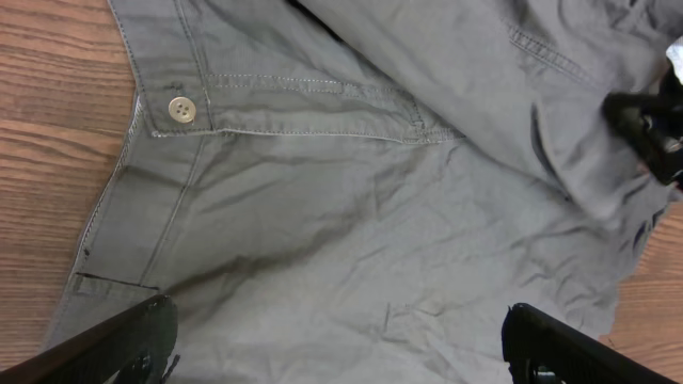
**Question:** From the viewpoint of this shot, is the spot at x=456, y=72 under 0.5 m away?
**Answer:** Yes.

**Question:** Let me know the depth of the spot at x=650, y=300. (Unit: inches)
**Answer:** 17 in.

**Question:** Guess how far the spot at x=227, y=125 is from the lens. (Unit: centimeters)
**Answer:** 22 cm.

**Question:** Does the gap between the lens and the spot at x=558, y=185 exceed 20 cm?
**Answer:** Yes.

